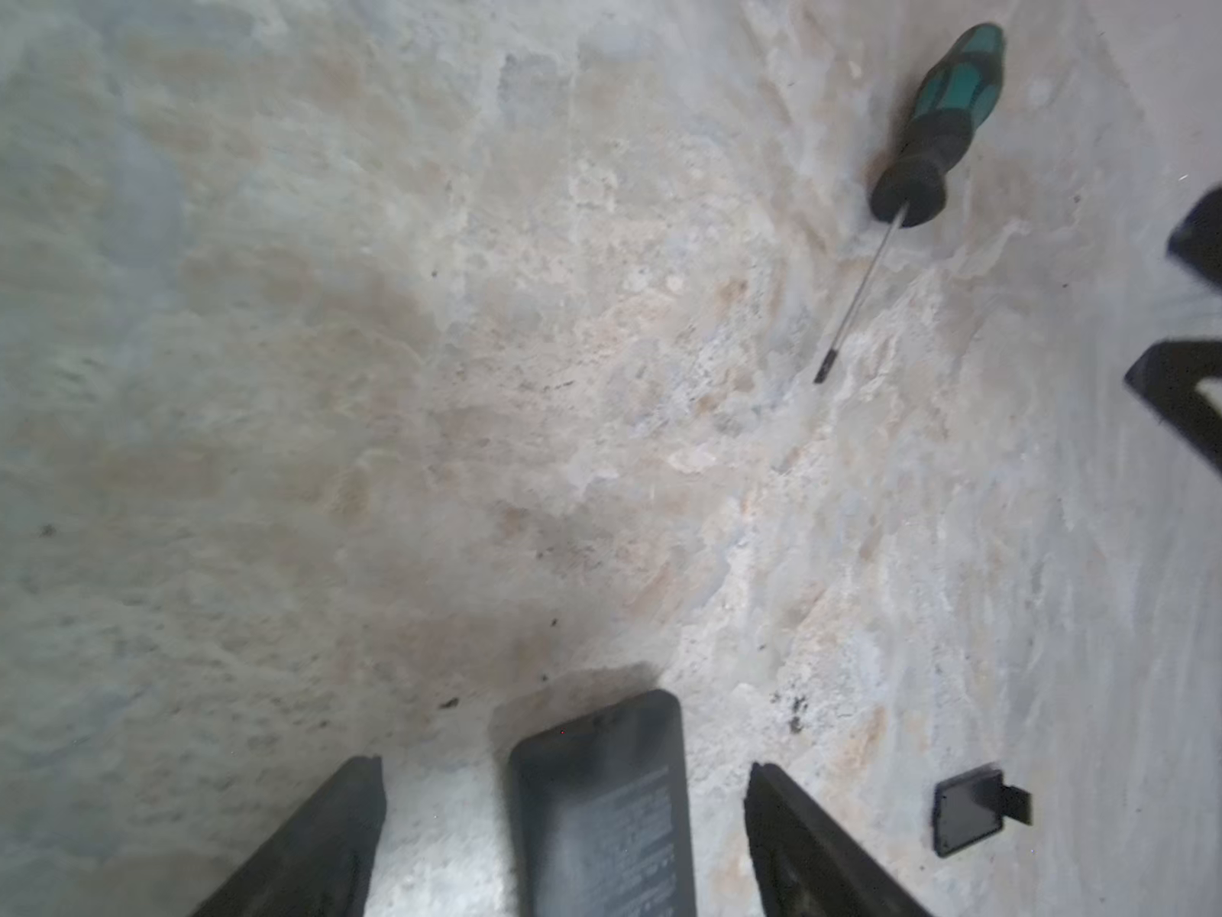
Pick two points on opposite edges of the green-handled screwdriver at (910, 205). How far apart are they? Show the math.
Real size ≈ 2.2 cm
Edges: (874, 187), (932, 217)
Apparent size = √((932 - 874)² + (217 - 187)²) = 65 px
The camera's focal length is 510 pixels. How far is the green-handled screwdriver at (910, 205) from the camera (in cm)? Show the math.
Distance = focal length · real size / apparent size = 510 · 2.2 / 65 = 17.3 cm
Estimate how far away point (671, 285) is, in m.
0.14
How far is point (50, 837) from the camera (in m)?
0.08
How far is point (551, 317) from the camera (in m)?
0.12
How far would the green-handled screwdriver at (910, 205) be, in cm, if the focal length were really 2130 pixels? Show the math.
Distance = focal length · real size / apparent size = 2130 · 2.2 / 65 = 72.1 cm
